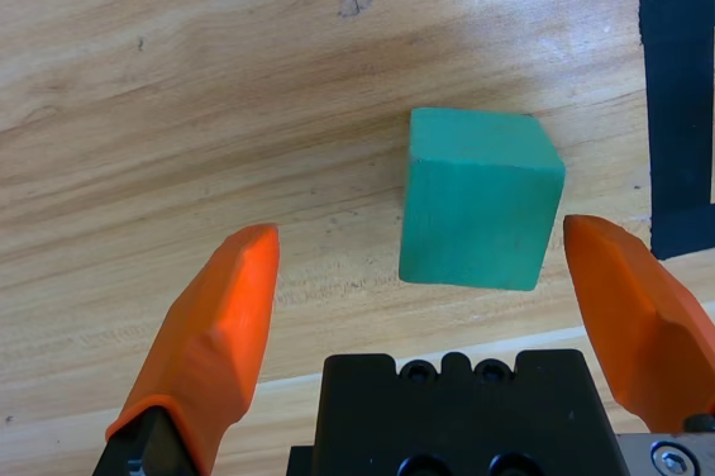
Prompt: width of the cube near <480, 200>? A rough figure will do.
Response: 0.04 m

